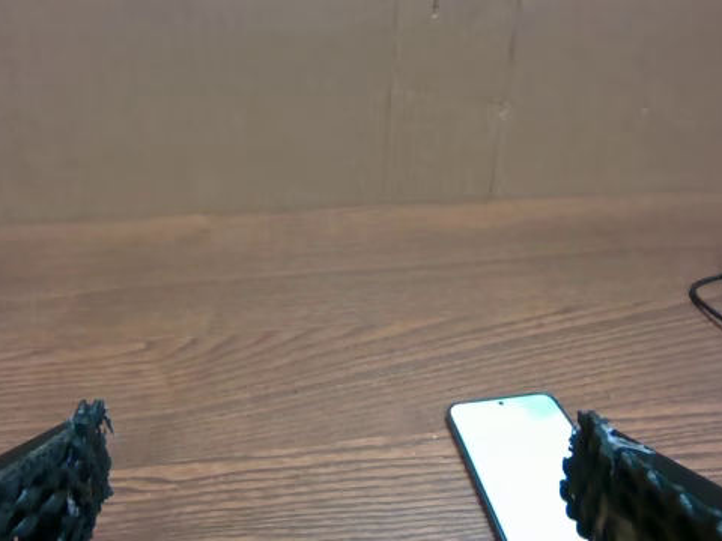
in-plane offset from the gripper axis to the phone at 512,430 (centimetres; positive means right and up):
(10.6, -15.4)
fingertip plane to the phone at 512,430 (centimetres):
16.1
